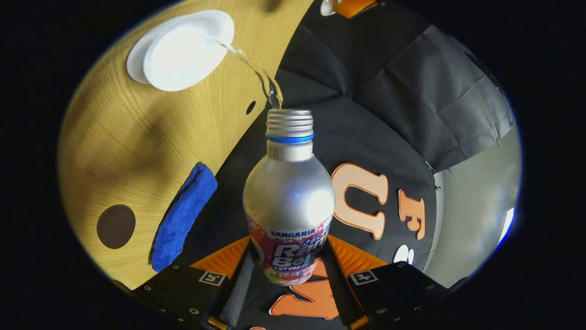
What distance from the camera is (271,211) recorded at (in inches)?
3.28

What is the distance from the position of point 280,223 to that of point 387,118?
0.894m

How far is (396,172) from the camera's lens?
663mm

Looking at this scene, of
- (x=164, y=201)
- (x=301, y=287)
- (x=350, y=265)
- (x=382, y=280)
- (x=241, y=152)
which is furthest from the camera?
(x=241, y=152)

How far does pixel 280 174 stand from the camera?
8.7 cm

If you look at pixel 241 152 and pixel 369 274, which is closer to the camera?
pixel 369 274

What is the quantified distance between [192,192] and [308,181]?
13.42 inches

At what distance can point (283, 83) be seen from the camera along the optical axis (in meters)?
0.736

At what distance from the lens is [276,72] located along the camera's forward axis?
0.743 metres

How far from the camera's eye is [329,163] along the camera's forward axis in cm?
64.6

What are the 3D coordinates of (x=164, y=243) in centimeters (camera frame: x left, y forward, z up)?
(28.9, 22.9, -19.4)

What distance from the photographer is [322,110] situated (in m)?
0.719

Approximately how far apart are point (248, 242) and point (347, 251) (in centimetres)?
8.0

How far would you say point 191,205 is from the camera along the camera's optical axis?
1.101 feet

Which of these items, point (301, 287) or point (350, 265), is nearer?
point (350, 265)

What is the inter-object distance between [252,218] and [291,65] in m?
0.936

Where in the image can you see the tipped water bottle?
[289,193]

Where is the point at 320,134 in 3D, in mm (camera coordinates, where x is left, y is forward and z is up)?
(-123, 692, 154)
